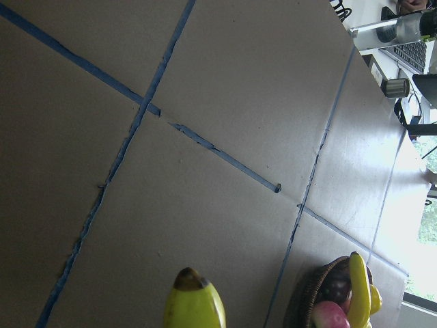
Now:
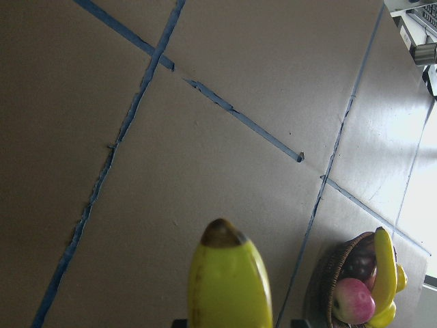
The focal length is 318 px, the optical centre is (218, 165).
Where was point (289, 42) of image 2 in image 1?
[265, 85]
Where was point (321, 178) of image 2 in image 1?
[298, 206]
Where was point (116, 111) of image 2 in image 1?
[107, 154]
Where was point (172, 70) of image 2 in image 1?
[158, 116]
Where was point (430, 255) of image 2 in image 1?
[407, 275]
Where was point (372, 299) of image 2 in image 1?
[347, 321]
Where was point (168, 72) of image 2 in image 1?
[155, 117]
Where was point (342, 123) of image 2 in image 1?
[317, 155]
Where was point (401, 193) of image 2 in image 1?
[376, 217]
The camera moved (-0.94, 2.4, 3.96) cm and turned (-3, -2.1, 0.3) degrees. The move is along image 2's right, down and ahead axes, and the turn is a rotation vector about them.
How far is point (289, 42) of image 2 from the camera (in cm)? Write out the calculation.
Match in image 1: (265, 85)
Lens distortion: small
Corrected for the turn = (265, 85) rotated by (3, 2.1, -0.3) degrees = (277, 66)
Parallax in y = 66 - 42 = 24 px
Pixels from centre = 66 - 165 = -99 px
Depth = (focal length * move down - pixels from centre * move ahead) / parallax = (318 * 2.4 - (-99) * 3.96) / 24 = (763.2 - (-392.04)) / 24 = 1155.24 / 24 = 48.1 cm
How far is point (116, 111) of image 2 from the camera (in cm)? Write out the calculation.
Match in image 1: (107, 154)
Lens distortion: small
Corrected for the turn = (107, 154) rotated by (3, 2.1, -0.3) degrees = (119, 138)
Parallax in y = 138 - 111 = 27 px
Pixels from centre = 138 - 165 = -27 px
Depth = (focal length * move down - pixels from centre * move ahead) / parallax = (318 * 2.4 - (-27) * 3.96) / 27 = (763.2 - (-106.92)) / 27 = 870.12 / 27 = 32.2 cm
